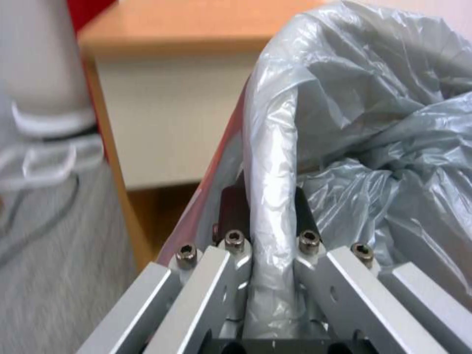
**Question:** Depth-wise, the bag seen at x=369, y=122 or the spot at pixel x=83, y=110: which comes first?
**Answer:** The bag seen at x=369, y=122

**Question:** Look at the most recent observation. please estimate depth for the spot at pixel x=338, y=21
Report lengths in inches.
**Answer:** 4.2 inches

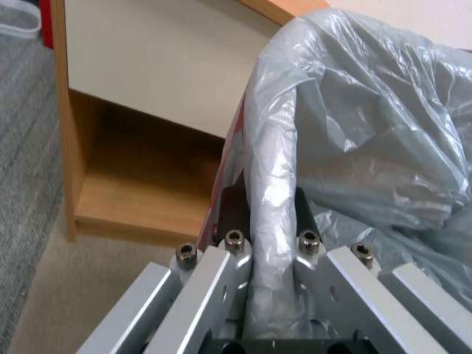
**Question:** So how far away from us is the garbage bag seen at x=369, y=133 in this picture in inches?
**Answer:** 6.0 inches

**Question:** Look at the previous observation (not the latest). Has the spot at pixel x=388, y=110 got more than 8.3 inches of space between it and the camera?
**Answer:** No

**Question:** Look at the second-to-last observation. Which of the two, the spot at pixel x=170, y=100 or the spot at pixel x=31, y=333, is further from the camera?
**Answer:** The spot at pixel x=31, y=333

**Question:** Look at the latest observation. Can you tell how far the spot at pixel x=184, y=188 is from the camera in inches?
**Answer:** 22.6 inches

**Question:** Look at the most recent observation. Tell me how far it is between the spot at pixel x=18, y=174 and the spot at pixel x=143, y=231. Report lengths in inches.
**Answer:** 11.1 inches

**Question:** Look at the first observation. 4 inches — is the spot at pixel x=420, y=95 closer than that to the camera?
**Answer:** No

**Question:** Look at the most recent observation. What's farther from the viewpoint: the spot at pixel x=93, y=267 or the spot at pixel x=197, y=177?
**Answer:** The spot at pixel x=197, y=177

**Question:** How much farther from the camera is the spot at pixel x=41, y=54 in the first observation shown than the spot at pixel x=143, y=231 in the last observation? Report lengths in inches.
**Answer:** 10.7 inches

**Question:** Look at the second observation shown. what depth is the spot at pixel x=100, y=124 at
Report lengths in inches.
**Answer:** 20.9 inches

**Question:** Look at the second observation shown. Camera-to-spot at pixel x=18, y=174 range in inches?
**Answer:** 19.6 inches

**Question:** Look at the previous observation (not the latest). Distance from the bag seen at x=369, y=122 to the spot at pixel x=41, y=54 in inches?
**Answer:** 38.0 inches

